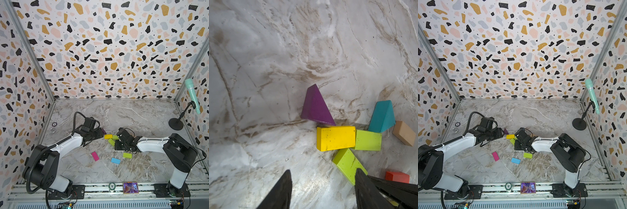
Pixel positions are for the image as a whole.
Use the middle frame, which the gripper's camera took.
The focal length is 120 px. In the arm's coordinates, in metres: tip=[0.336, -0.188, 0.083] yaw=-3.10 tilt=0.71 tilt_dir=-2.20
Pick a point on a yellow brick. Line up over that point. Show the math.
Yellow brick: pixel (335, 138)
Going straight down, the gripper lands at: (298, 151)
Error right in the image ≈ 0.049 m
Error up in the image ≈ 0.015 m
Image right, in the arm's axes = (cos(yaw), sin(yaw)) = (cos(-3.10), sin(-3.10)) = (-0.999, -0.042)
Image up, in the arm's axes = (-sin(yaw), cos(yaw)) = (0.042, -0.999)
Move = error right * image right + error up * image up = 0.049 * (-0.999, -0.042) + 0.015 * (0.042, -0.999) = (-0.048, -0.017) m
Target = tip + move = (0.336, -0.188) + (-0.048, -0.017) = (0.288, -0.205) m
Length of the move = sqrt((-0.048)^2 + (-0.017)^2) = 0.051 m
Lined up before the move (within 0.02 m)? 0.051 >= 0.02, so no
